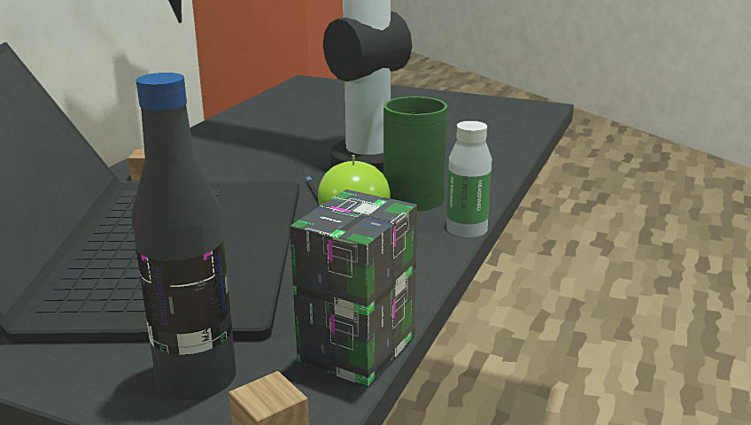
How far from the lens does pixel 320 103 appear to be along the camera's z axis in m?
1.253

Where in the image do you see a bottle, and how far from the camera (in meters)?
(180,251), 0.512 meters

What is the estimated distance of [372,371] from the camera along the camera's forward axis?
0.575m

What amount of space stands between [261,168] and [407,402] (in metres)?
0.899

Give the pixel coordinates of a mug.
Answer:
[415, 150]

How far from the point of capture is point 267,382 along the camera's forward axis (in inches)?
20.40

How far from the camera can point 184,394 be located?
55.9 cm

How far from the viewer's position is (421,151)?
2.737 ft

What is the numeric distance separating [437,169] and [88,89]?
683 millimetres

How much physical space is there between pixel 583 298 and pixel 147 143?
1793 mm

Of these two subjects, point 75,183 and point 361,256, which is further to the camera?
point 75,183

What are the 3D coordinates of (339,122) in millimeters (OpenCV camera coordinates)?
(-54, -135, 1159)

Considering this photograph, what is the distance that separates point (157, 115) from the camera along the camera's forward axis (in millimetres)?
488

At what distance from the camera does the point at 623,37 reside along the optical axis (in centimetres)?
340.9

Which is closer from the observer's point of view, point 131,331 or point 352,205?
point 352,205

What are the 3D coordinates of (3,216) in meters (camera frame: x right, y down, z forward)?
(-0.333, 0.004, 0.690)

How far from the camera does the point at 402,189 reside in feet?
2.808

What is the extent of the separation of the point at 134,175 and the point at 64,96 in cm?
34.9

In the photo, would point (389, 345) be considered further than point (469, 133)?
No
